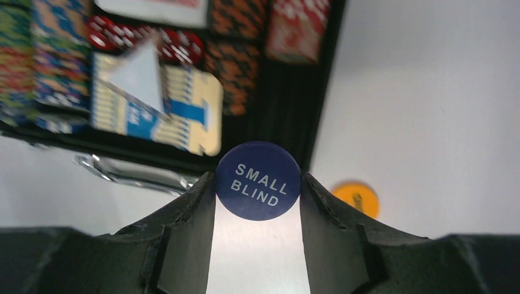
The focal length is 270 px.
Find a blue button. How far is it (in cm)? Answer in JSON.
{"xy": [259, 180], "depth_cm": 13.7}
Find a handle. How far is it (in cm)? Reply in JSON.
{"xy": [146, 184], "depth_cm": 26.1}
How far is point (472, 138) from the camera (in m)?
0.222
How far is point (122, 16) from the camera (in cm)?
21.3
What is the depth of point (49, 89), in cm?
21.0
